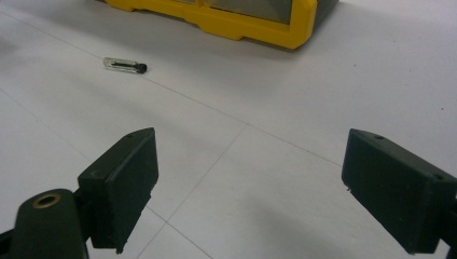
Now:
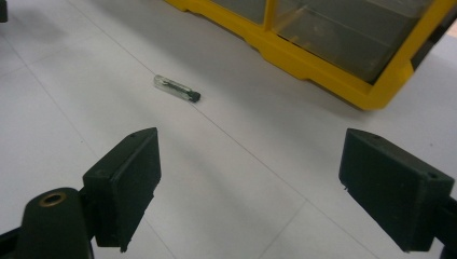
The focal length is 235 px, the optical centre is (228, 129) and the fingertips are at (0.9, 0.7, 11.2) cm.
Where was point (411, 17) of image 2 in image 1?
out of view
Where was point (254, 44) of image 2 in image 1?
[193, 20]
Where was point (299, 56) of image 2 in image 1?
[231, 18]
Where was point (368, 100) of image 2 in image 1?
[291, 37]
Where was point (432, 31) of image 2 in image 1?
out of view
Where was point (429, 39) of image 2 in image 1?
out of view
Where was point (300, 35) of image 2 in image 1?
[230, 4]
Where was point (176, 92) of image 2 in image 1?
[124, 69]
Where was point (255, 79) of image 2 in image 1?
[198, 47]
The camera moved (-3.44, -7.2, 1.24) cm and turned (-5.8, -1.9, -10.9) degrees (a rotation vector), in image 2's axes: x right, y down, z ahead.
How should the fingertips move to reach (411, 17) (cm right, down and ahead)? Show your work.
In image 1: out of view, so can't triangulate
Depth by eye ≈ 15.6 cm
Right of the camera ≈ 12.3 cm
Down from the camera ≈ -7.5 cm
Offset = (right, down, depth) - fingertips = (12.3, -7.5, 15.6) - (0.9, 0.7, 11.2) = (11.4, -8.2, 4.4) cm
Between the fingers? no
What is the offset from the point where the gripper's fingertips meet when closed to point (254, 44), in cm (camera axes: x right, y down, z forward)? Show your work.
In image 1: (193, 20)
Lens distortion: small
With the camera's turn undone = (193, 20) rotated by (5.8, 1.9, 10.9) degrees = (224, -14)
Shift in y = -14 - 44 = -58 px
Pixels from centre = -14 - 129 = -143 px
Depth = (focal length · move down - pixels from centre · move ahead) / shift = (235 · (-7.2) - (-143) · 1.24) / (-58) = (-1692 - (-177.32)) / (-58) = -1514.68 / (-58) = 26.1 cm
Right of the camera = (x - centre x) · depth / focal length = (254 - 228) · 26.1 / 235 = 2.9 cm
Down from the camera = (y - centre y) · depth / focal length = (44 - 129) · 26.1 / 235 = -9.4 cm
Offset = (right, down, depth) - fingertips = (2.9, -9.4, 26.1) - (0.9, 0.7, 11.2) = (2.0, -10.1, 14.9) cm
Between the fingers? no
